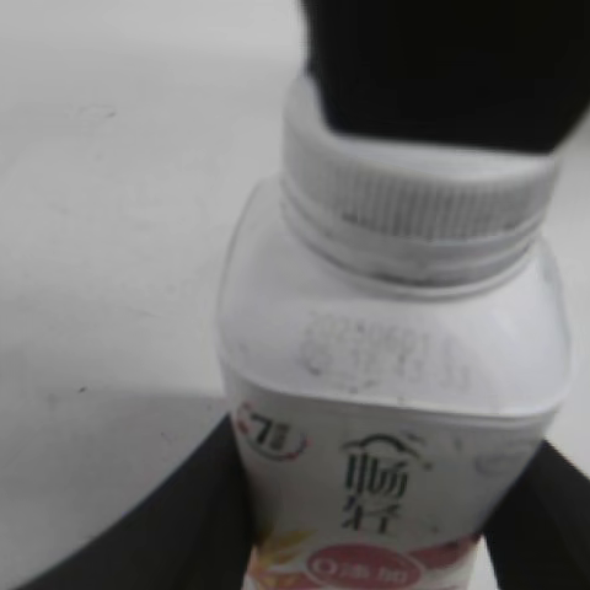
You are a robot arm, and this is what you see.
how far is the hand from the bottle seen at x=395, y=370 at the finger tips The bottle seen at x=395, y=370 lies roughly 0.047 meters from the fingertips.
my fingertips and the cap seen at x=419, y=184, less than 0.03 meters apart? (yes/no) No.
